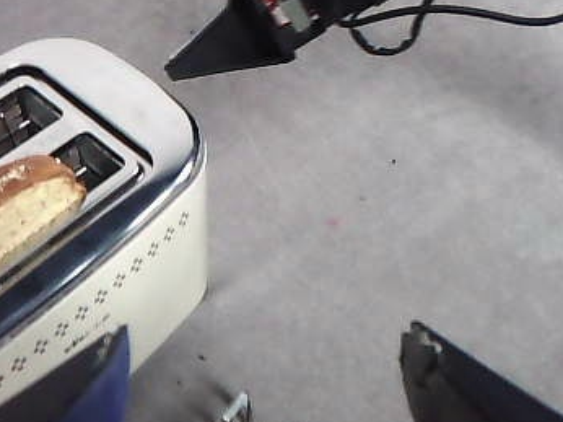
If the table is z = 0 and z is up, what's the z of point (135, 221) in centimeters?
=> 17.6 cm
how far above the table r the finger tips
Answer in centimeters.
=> 38.5 cm
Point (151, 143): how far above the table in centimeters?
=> 17.8 cm
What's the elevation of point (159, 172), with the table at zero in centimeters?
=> 17.8 cm
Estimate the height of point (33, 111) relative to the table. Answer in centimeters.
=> 16.1 cm
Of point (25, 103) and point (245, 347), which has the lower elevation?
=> Point (245, 347)
